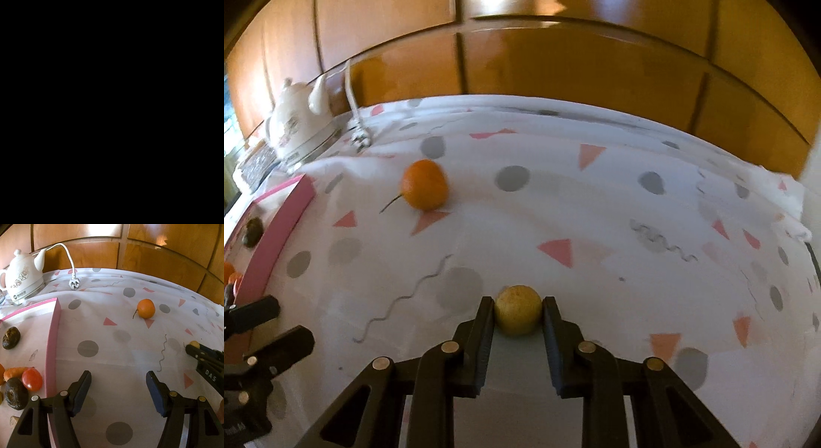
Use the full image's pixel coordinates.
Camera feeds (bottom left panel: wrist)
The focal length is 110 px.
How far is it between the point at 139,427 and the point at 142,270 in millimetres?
452

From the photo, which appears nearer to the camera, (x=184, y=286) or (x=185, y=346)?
(x=185, y=346)

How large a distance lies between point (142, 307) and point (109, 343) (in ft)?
0.315

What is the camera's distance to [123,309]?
0.218 meters

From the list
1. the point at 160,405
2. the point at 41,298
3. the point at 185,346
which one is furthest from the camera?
the point at 41,298

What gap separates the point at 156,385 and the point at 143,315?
0.489ft

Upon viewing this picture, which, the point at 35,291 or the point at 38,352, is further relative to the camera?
the point at 35,291

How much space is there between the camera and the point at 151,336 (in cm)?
18.1

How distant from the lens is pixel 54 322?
15.2cm

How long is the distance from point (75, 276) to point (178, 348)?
0.315 metres

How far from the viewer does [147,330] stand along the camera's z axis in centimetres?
19.0

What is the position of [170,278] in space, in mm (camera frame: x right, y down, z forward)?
(236, -247, 344)

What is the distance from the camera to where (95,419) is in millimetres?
90

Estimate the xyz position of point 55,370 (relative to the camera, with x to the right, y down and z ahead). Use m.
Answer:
(-0.077, 0.045, 0.122)

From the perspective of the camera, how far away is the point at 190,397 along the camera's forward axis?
0.108 m

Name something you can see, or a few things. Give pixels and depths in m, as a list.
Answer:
- pink tray (51, 344): 0.128 m

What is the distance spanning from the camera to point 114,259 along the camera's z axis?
319 mm

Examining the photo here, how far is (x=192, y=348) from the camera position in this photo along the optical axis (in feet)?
0.481
